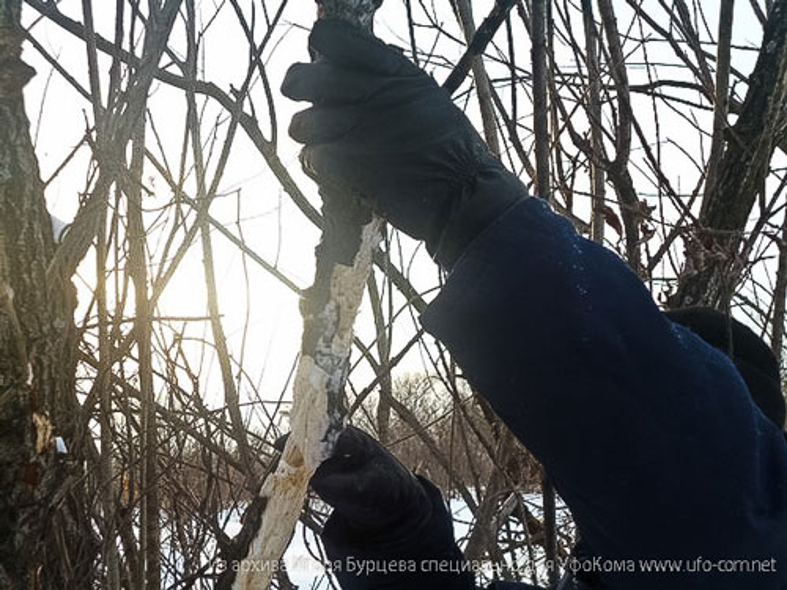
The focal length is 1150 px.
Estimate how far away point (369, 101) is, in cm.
89.7
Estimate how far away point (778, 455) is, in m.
0.93
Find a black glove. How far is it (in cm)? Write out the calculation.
Position in the image: (395, 140)
Endpoints: (310, 46), (487, 225)
Apparent size = sqrt((487 - 310)**2 + (225 - 46)**2) = 252 px
Physical size ~ 19.8 cm
Distance from the camera = focal length * physical size / apparent size = 1150 * 19.8 / 252 = 90.4 cm
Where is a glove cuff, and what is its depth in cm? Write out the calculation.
Position in the image: (476, 210)
Endpoints: (436, 260), (507, 170)
Apparent size = sqrt((507 - 436)**2 + (260 - 170)**2) = 115 px
Physical size ~ 9.3 cm
Distance from the camera = focal length * physical size / apparent size = 1150 * 9.3 / 115 = 93.0 cm
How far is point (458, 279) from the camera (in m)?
0.92
